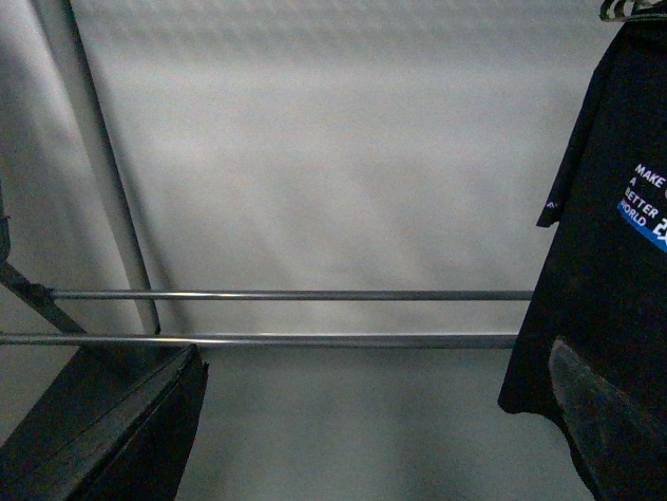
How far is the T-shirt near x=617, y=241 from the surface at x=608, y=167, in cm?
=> 11.0 cm.
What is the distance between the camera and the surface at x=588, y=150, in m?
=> 0.635 m.
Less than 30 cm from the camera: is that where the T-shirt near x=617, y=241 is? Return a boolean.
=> False
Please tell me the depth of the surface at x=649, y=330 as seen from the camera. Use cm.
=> 57.1 cm.
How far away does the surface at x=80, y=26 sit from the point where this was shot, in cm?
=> 96.8 cm.
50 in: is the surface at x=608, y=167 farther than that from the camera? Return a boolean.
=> False
